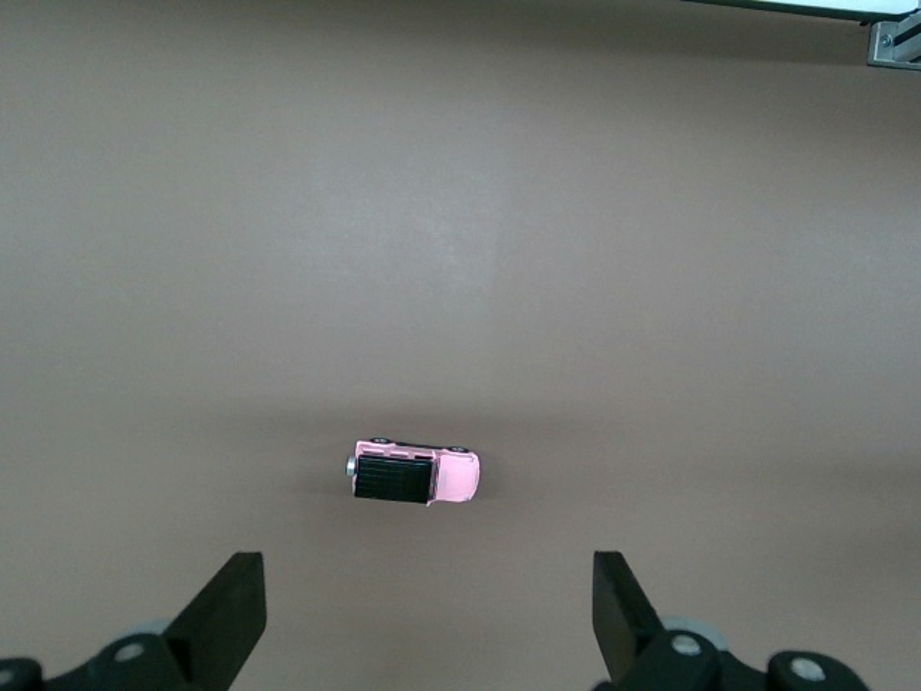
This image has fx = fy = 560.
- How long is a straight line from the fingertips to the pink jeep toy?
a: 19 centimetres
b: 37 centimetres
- b: 37 centimetres
